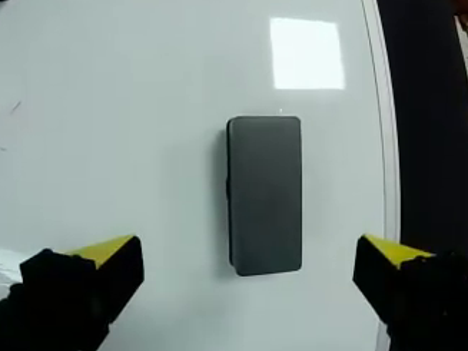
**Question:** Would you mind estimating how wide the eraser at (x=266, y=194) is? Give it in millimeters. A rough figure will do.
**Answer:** 48 mm

